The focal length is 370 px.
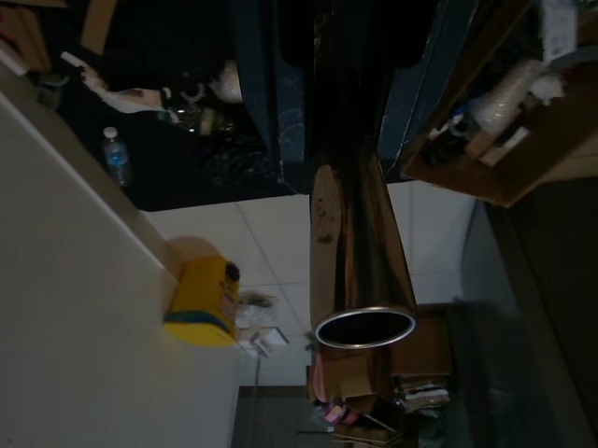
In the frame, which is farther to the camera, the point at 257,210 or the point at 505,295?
the point at 257,210

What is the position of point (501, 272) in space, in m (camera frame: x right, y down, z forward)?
(0.512, 0.099, 0.925)

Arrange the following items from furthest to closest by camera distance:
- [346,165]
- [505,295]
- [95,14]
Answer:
[505,295]
[95,14]
[346,165]

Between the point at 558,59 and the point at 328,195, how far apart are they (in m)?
0.90

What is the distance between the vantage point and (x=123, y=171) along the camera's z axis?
3.361 feet

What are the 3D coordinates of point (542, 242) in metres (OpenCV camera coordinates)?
(0.616, 0.023, 0.923)

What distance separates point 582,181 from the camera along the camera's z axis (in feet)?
3.29

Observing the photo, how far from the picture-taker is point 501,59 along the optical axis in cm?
67.6

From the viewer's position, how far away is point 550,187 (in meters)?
1.01

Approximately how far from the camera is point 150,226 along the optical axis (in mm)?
1266

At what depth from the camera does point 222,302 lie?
4.366 ft

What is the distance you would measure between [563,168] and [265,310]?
118.1 cm

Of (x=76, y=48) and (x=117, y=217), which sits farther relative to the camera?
(x=117, y=217)

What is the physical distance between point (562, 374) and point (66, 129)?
128.5cm

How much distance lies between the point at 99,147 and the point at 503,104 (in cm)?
98.3

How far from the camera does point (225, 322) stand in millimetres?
1309

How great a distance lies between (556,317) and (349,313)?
37.87 inches

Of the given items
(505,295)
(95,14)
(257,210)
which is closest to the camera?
(95,14)

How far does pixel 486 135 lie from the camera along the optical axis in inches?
31.27

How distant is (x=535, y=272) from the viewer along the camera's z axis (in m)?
0.88

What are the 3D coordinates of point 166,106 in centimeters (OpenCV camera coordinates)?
(-30.1, -29.1, 85.1)

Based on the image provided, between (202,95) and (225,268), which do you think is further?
(225,268)

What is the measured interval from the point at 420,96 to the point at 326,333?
49 millimetres
